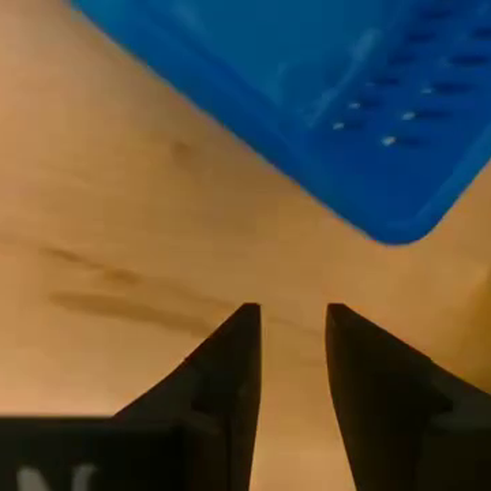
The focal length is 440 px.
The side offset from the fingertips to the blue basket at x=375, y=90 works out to 0.026m right.
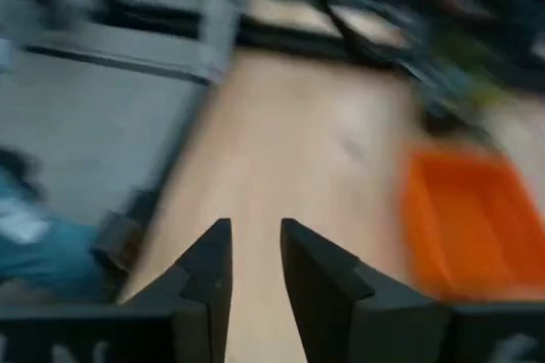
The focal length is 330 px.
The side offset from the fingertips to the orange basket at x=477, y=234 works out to 0.271m right.
